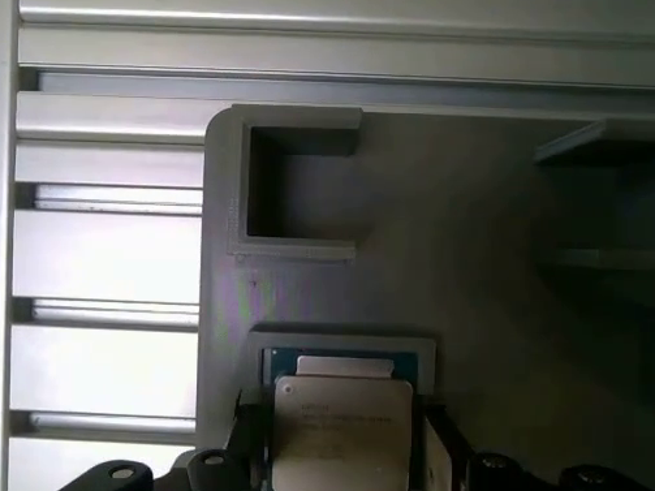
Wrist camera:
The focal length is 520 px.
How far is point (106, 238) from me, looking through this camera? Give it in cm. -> Estimated at 17.2 centimetres.
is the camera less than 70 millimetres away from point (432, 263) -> No.
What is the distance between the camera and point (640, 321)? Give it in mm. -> It's 171 millimetres away.
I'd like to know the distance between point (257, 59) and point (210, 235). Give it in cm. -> Estimated: 6.1 centimetres.
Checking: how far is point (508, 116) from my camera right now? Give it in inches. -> Point (508, 116) sits about 6.8 inches away.
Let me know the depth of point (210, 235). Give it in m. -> 0.167 metres from the camera.
